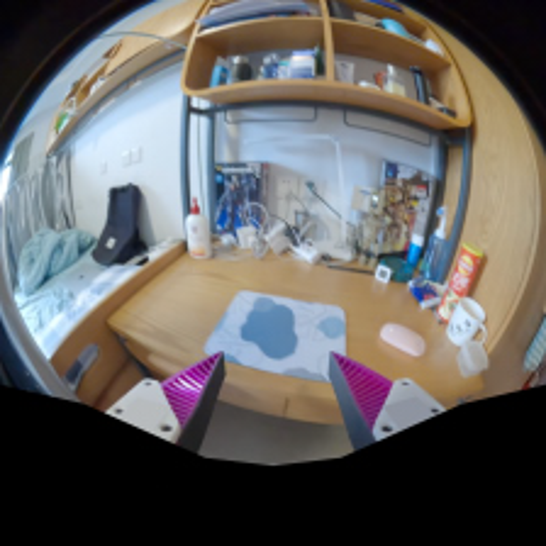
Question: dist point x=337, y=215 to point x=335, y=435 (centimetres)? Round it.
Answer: Somewhere around 102 centimetres.

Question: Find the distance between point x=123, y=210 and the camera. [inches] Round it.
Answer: Roughly 38 inches from the viewpoint.

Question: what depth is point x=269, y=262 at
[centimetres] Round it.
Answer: Roughly 69 centimetres.

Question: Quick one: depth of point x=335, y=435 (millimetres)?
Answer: About 783 millimetres from the camera.

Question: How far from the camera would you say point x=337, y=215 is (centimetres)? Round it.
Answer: Roughly 77 centimetres from the viewpoint.

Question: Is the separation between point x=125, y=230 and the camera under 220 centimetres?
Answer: yes

